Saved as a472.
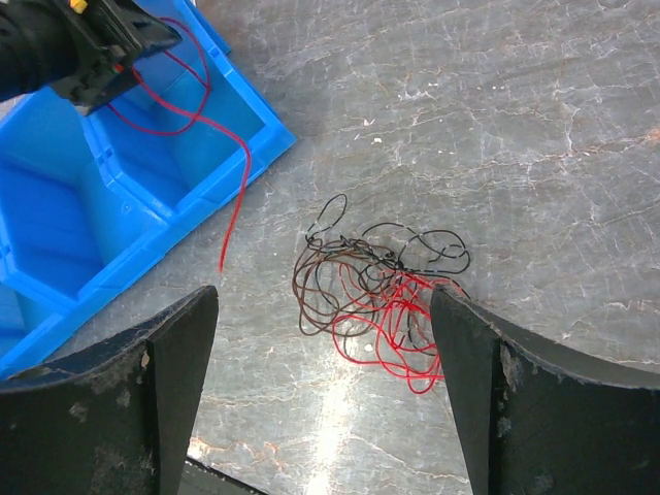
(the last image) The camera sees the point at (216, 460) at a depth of 389 millimeters.
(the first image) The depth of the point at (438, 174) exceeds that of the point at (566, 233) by 51 millimeters.
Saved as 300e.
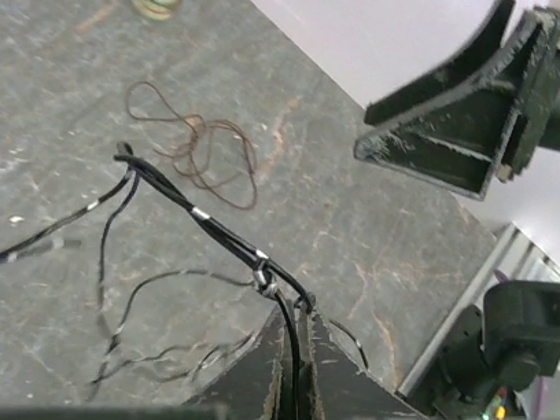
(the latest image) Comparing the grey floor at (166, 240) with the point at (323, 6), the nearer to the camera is the grey floor at (166, 240).
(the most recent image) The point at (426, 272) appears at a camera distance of 649 millimeters.
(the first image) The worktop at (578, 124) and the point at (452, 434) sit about 279 millimeters from each other.
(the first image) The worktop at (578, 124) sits 339 millimeters from the camera.
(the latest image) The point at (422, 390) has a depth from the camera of 536 millimeters.
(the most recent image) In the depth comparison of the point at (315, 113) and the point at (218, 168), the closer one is the point at (218, 168).
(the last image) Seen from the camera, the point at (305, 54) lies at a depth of 817 millimeters.
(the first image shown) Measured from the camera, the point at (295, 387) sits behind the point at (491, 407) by 280 millimeters.
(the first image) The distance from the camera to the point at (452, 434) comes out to 319 millimeters.
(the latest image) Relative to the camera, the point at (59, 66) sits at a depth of 594 millimeters.
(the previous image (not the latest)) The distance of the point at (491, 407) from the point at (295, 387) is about 302 millimeters.
